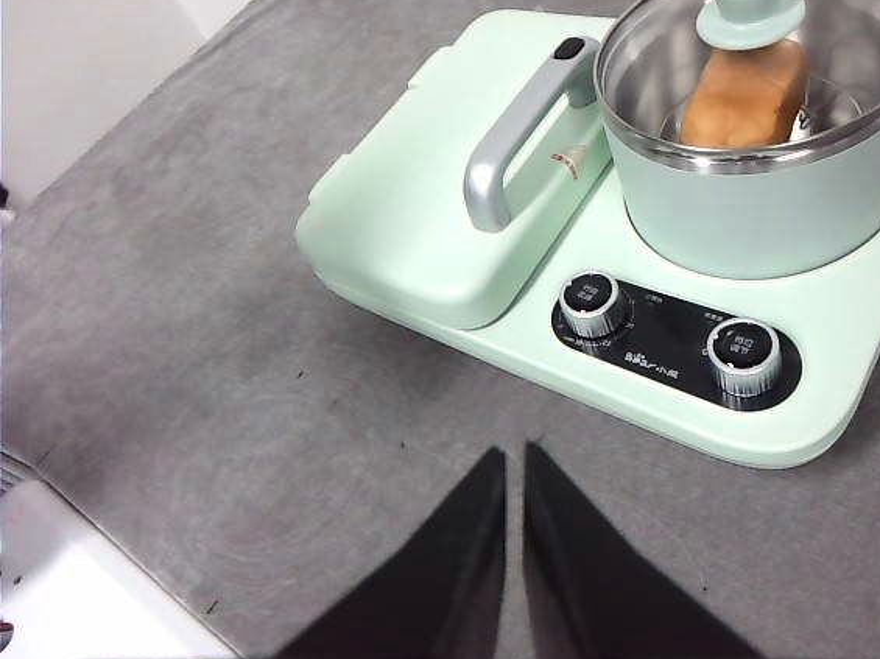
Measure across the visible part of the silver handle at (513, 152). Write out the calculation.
Physical size ~ 13.6 cm
Edge pixels: (470, 217), (592, 39)
Size in pixels = sqrt((592 - 470)**2 + (217 - 39)**2) = 216 px
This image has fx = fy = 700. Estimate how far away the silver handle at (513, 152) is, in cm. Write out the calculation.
Distance from the camera = focal length * physical size / size in pixels = 700 * 13.6 / 216 = 44.1 cm
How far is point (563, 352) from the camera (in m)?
0.389
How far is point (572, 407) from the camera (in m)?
0.429
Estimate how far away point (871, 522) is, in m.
0.341
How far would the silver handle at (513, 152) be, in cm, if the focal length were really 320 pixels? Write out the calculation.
Distance from the camera = focal length * physical size / size in pixels = 320 * 13.6 / 216 = 20.1 cm
